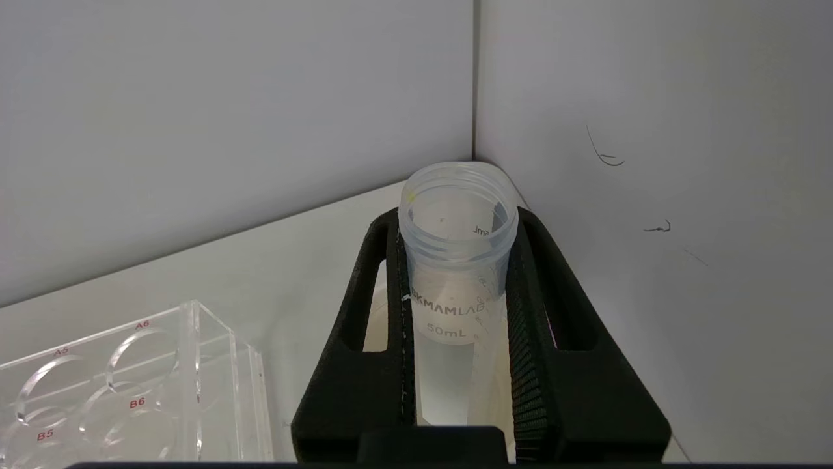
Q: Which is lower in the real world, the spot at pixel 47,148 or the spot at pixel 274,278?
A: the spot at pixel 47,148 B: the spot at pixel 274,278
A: B
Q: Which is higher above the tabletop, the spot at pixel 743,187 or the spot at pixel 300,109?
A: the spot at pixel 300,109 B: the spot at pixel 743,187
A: B
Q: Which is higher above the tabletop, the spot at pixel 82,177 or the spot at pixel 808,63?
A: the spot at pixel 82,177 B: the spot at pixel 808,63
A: B
